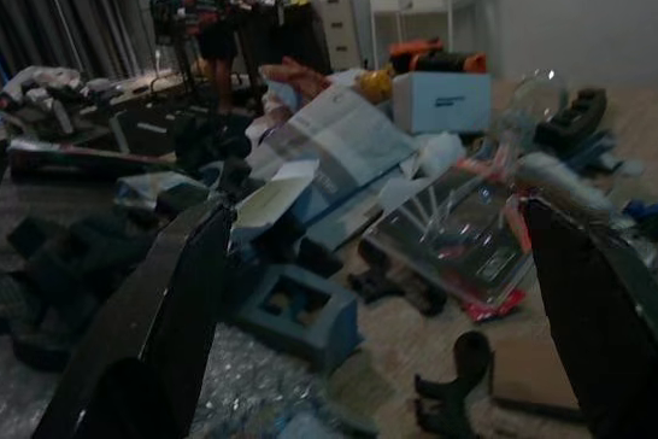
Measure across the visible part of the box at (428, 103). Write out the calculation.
Physical size ≈ 11.6 cm
Edge pixels: (393, 103), (491, 103)
Apparent size = 491 − 393 = 98 px
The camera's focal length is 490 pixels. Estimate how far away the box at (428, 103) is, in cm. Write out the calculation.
Distance = focal length × physical size ÷ apparent size = 490 × 11.6 ÷ 98 = 58.0 cm
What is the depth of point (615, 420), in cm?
7.6
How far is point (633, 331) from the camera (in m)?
0.07
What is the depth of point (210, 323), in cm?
9.2
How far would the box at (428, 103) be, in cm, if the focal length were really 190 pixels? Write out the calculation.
Distance = focal length × physical size ÷ apparent size = 190 × 11.6 ÷ 98 = 22.5 cm
